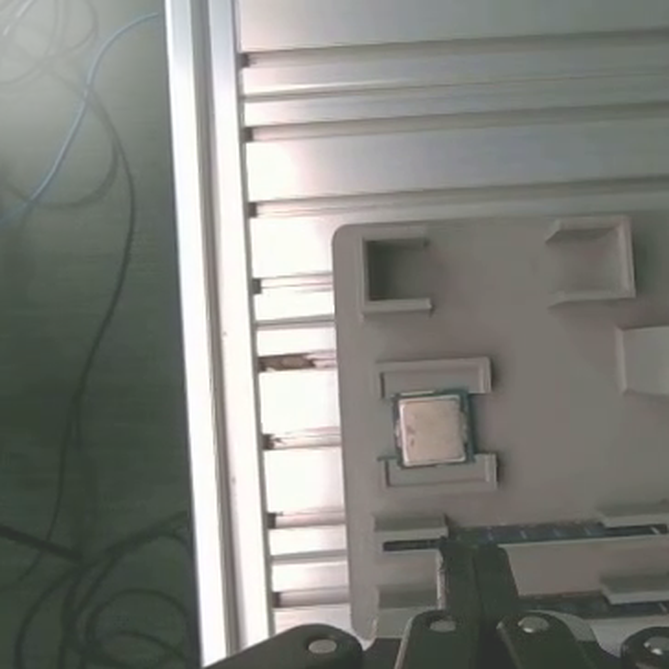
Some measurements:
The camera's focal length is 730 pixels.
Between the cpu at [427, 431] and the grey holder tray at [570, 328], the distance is 3.5 inches.
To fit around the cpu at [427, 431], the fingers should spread 1.4 inches.
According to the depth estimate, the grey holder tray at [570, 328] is 14.5 inches from the camera.
